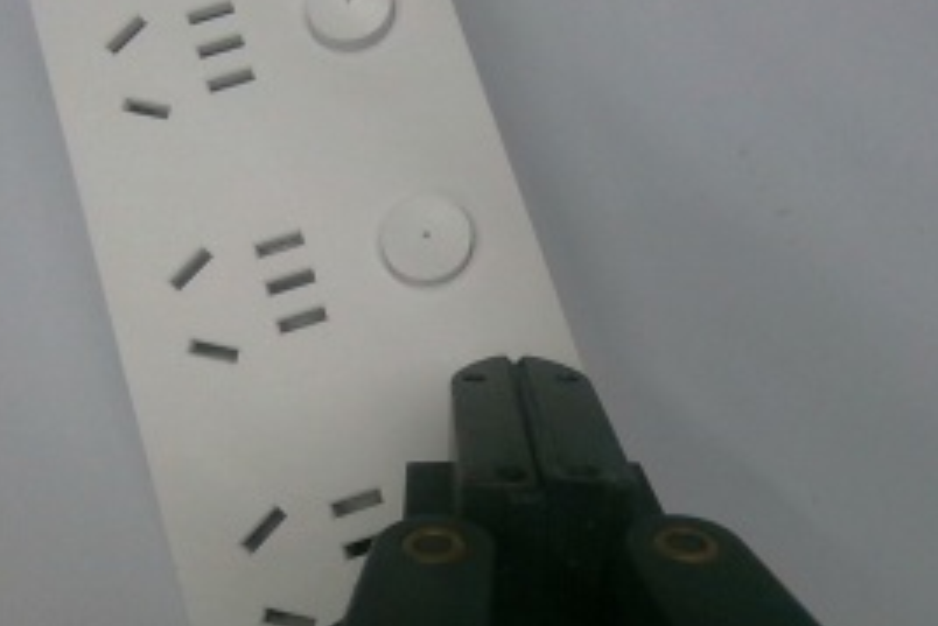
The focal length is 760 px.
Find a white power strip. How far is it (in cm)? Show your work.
Position in the image: (323, 271)
Endpoints: (114, 317), (524, 210)
Size in pixels = √((524 - 114)² + (317 - 210)²) = 424 px
Actual size ≈ 6.5 cm
Depth = focal length · actual size / size in pixels = 760 · 6.5 / 424 = 11.7 cm
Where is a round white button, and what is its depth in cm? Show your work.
Position in the image: (425, 239)
Endpoints: (379, 241), (474, 241)
Size in pixels = 474 - 379 = 95 px
Actual size ≈ 1.4 cm
Depth = focal length · actual size / size in pixels = 760 · 1.4 / 95 = 11.2 cm
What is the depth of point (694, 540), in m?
0.069
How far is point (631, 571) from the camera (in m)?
0.066
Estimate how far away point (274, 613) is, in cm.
10.9
